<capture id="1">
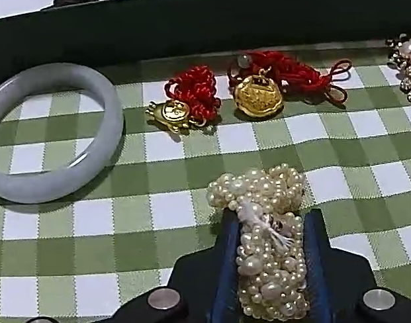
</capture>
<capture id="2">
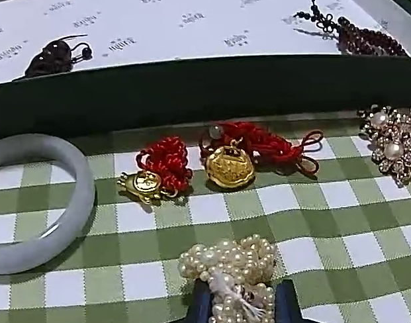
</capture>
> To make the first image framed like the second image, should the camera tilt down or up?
up
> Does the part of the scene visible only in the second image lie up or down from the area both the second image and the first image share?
up
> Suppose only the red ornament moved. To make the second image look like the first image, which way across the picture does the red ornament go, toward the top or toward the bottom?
toward the top
